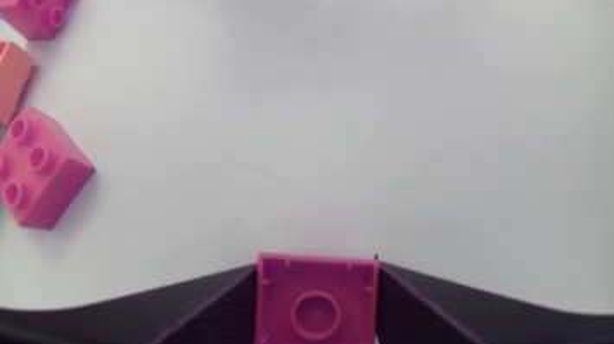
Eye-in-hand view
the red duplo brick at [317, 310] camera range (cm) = 9.4
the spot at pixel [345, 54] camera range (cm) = 13.5
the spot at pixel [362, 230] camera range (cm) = 12.3
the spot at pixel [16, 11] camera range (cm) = 11.5
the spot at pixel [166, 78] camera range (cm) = 13.5
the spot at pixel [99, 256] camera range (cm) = 12.2
